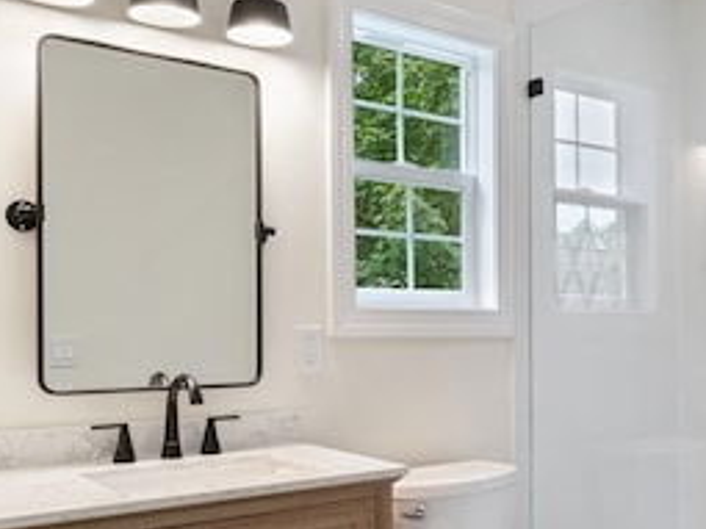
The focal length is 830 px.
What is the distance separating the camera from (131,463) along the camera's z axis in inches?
78.8

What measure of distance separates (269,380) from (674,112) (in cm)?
188

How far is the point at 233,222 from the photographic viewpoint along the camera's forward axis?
2268 millimetres

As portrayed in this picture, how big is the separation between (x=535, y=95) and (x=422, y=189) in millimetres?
561

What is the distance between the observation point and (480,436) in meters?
2.67

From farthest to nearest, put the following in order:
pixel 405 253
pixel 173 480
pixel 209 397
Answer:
pixel 405 253
pixel 209 397
pixel 173 480

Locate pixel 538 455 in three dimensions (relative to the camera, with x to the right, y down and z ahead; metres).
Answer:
(0.64, 0.66, 2.79)

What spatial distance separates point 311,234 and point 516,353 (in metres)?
0.86

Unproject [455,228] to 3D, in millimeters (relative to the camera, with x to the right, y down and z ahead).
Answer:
(348, -114, 2766)

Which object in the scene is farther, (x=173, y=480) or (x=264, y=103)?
(x=264, y=103)

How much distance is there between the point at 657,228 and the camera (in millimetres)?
3024

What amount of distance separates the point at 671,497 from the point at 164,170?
7.15ft

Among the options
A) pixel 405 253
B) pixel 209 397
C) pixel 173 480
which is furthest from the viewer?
pixel 405 253

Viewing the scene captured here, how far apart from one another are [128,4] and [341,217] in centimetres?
76

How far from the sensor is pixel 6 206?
6.51 ft

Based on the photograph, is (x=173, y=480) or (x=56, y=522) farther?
(x=173, y=480)

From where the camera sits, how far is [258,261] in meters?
2.30

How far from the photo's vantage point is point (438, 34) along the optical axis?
2.70 metres

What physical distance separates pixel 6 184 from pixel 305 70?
0.87 metres

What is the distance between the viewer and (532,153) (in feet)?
9.40

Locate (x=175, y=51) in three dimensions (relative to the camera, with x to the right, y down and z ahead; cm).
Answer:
(-44, -54, 224)

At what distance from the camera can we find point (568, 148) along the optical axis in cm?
296

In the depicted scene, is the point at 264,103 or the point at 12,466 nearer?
the point at 12,466
